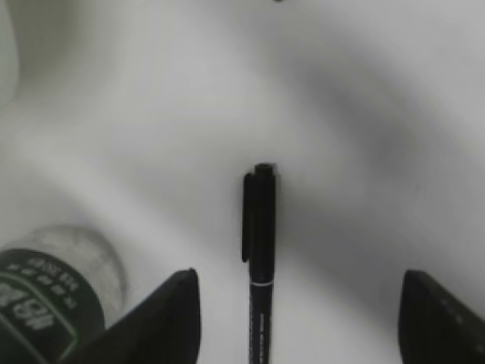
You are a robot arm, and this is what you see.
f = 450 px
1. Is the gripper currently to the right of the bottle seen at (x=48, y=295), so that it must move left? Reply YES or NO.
YES
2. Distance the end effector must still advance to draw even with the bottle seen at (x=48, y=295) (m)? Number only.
0.028
